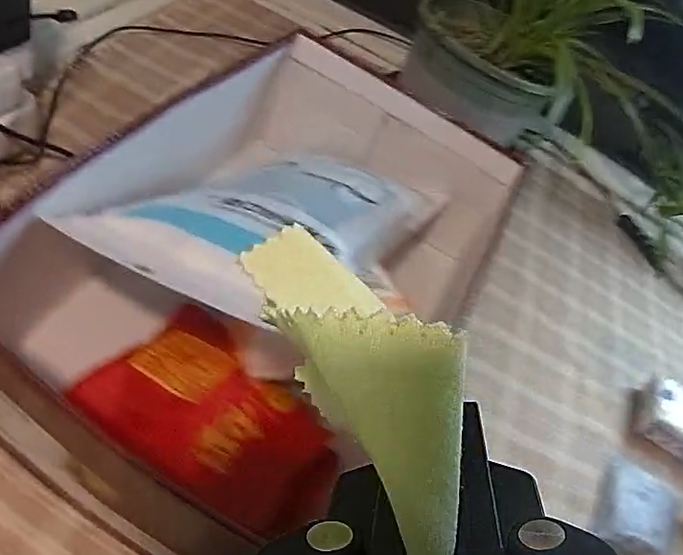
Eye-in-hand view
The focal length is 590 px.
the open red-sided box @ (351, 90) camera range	383 millimeters
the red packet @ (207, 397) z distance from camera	240 millimeters
